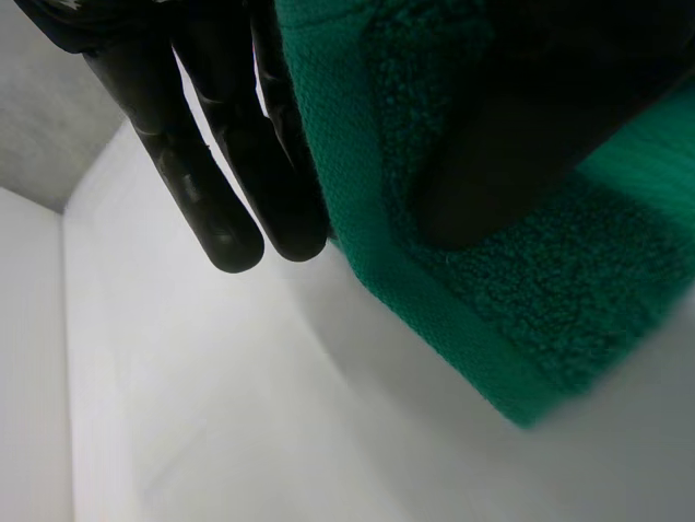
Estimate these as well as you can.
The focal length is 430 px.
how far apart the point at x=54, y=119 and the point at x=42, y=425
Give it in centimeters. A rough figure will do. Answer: Roughly 43 cm in a straight line.
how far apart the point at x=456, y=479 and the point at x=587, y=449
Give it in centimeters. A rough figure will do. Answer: Roughly 4 cm in a straight line.
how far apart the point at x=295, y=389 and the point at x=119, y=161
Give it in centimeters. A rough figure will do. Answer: Roughly 48 cm in a straight line.
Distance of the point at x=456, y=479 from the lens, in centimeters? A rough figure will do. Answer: Approximately 13 cm.
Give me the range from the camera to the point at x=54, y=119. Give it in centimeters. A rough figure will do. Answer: It's about 58 cm away.
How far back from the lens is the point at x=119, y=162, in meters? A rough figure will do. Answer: It's roughly 0.54 m from the lens.
